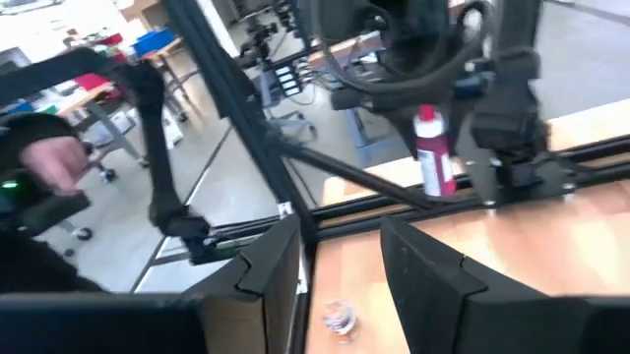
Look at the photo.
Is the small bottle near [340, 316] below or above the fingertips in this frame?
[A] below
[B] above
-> A
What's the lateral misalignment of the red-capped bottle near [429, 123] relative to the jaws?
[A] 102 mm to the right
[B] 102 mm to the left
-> A
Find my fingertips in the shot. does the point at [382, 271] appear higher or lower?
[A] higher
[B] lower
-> B
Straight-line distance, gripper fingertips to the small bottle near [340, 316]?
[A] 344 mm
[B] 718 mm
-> A
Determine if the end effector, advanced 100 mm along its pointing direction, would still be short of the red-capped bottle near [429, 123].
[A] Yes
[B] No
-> A
